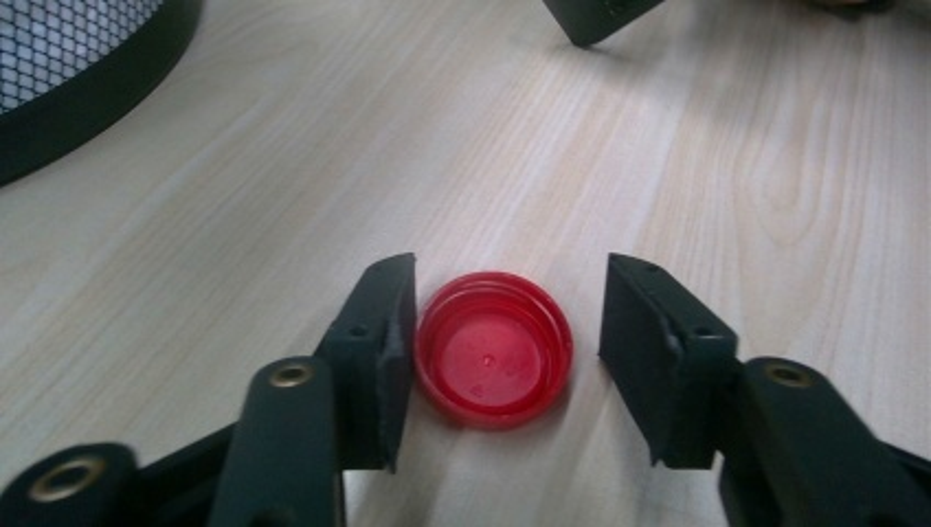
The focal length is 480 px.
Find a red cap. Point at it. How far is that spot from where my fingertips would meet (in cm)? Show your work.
Where the fingertips would meet: at (506, 295), depth ~ 11.4 cm
Red cap: at (492, 356), depth ~ 10.8 cm
Ahead = object depth - fingertip depth = 10.8 - 11.4 = -0.6 cm
Right of the fingertips ~ -0.3 cm
Down from the fingertips ~ 1.4 cm
Distance = sqrt(ahead**2 + right**2 + down**2) = sqrt((-0.6)**2 + (-0.3)**2 + 1.4**2) = 1.6 cm
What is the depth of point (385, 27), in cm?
17.5
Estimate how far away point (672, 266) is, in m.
0.12
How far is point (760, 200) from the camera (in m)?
0.14
